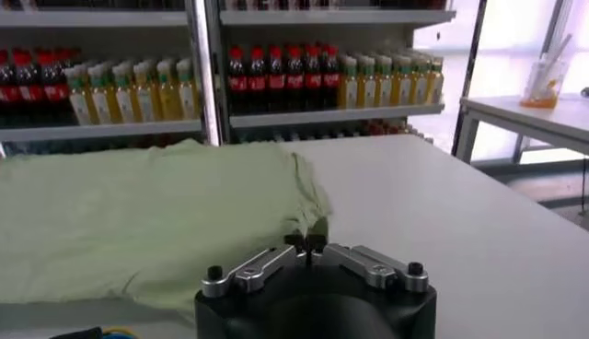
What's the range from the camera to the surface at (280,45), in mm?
1360 mm.

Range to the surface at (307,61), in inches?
44.8 in.

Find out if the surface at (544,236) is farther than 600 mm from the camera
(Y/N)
N.

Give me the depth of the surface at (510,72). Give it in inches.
78.8 in.

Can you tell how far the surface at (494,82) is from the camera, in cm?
200.8 cm.

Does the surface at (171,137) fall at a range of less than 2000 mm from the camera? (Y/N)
Y.

